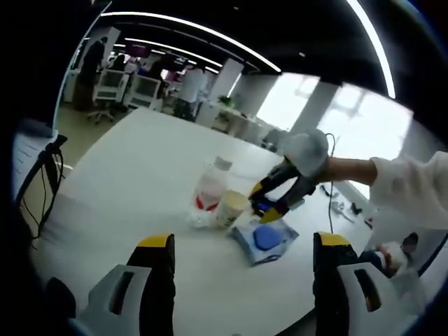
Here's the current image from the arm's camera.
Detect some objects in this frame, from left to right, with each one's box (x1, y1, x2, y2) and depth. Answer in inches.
- office chair: [123, 75, 162, 108]; 71.2 in
- clear plastic bottle: [190, 156, 232, 227]; 10.5 in
- cream paper cup: [214, 190, 249, 228]; 13.1 in
- green potted plant: [218, 95, 234, 108]; 131.6 in
- blue and white packet: [230, 218, 299, 266]; 13.8 in
- office chair: [261, 128, 287, 153]; 110.1 in

